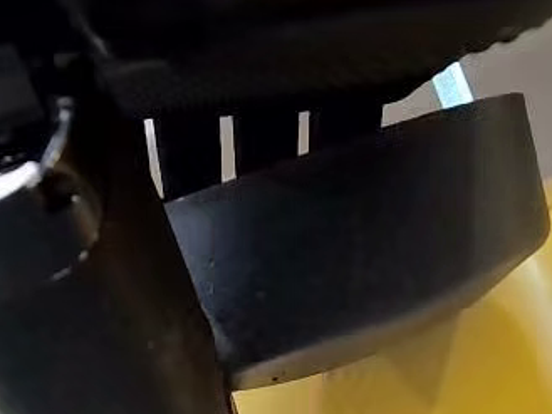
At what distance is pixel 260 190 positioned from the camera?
9.0 centimetres

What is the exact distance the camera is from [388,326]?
0.09 m

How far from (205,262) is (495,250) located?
0.161 feet

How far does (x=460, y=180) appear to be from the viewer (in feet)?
0.29

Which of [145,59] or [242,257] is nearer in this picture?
[145,59]

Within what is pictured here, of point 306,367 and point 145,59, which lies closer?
point 145,59

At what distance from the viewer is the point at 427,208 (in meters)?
0.09

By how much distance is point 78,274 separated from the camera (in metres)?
0.05

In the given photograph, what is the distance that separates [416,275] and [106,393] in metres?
0.05

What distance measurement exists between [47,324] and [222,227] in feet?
0.13

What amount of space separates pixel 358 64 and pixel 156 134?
0.08 m

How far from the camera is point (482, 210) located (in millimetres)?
91

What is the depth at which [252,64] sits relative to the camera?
59 mm

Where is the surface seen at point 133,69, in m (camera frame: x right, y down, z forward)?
(-0.016, -0.015, 0.057)

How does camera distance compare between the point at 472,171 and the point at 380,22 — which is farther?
the point at 472,171

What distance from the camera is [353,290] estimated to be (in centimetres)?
8.5

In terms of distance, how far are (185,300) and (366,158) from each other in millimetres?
40

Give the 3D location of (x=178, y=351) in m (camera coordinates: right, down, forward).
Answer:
(-0.012, 0.018, 0.062)

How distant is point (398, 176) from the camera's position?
87 mm

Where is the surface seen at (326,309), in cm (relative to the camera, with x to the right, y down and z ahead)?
(0.8, 1.7, 8.5)
